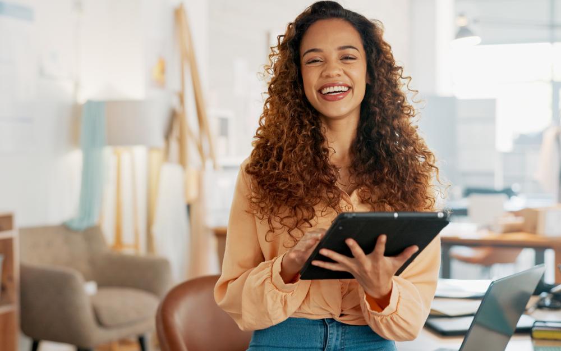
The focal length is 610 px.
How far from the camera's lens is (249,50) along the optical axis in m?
5.87

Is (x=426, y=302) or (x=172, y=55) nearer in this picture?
(x=426, y=302)

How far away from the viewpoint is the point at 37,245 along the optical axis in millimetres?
3898

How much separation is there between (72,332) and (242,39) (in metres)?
3.27

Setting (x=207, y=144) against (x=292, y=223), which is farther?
(x=207, y=144)

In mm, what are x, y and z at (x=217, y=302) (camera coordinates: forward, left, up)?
(1491, 152, -310)

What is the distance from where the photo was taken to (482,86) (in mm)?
8344

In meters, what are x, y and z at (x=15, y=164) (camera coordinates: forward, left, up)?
(3.98, 1.72, 0.07)

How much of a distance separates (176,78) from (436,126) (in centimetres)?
396

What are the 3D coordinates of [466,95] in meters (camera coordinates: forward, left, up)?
(8.50, -2.58, 1.10)

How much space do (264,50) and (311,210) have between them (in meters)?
4.86

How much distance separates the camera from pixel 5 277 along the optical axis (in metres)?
3.54

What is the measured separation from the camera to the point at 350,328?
4.51ft

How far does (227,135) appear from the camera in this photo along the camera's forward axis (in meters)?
5.60

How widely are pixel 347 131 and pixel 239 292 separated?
48 cm

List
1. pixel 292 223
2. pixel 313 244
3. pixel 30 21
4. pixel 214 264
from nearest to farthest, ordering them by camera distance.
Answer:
pixel 313 244
pixel 292 223
pixel 30 21
pixel 214 264

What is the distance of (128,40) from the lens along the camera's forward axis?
4.81 meters

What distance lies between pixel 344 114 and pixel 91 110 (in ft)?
10.6

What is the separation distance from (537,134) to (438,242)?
289 inches

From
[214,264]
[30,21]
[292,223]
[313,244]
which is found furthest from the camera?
[214,264]

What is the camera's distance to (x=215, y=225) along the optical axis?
486 cm

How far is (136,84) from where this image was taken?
15.7 feet

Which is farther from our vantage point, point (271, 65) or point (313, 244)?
point (271, 65)
